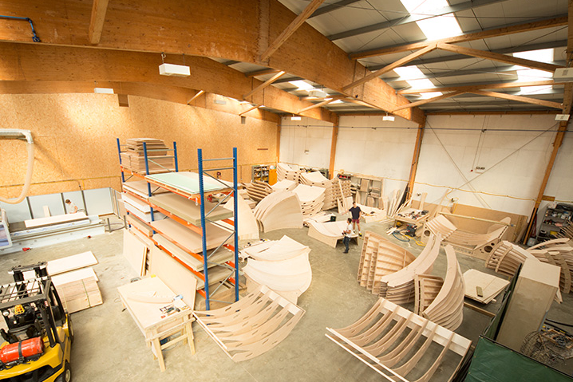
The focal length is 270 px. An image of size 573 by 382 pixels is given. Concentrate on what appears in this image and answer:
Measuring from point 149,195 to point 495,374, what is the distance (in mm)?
7812

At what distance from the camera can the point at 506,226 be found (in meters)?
10.6

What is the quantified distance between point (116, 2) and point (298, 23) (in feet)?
10.3

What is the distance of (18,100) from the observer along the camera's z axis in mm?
9186

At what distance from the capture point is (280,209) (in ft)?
36.6

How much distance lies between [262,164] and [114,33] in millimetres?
14749

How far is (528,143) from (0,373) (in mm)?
17042

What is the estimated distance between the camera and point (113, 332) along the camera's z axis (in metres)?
5.01

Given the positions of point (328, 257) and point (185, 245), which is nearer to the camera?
point (185, 245)

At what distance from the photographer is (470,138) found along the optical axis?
13420 millimetres

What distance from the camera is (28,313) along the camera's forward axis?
12.4ft

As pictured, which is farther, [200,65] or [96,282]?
[200,65]

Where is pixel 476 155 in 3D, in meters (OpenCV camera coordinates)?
(8.72, -1.51, 13.22)

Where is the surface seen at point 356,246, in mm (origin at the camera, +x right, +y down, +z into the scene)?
(2627, 2206, 10288)

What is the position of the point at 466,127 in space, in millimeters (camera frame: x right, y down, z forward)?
(8392, -2847, 13585)

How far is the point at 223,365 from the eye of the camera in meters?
4.44

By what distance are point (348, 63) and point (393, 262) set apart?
5.81 m

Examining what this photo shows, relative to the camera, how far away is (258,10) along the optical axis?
592cm

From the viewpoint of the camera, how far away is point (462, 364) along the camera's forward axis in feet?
15.8

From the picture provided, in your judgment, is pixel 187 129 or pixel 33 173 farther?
pixel 187 129

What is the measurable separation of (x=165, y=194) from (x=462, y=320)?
7642 millimetres

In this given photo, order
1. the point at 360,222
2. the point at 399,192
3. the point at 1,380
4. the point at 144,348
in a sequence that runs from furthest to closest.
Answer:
the point at 399,192
the point at 360,222
the point at 144,348
the point at 1,380

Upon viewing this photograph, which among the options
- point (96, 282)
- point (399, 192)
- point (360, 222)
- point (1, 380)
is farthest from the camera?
point (399, 192)
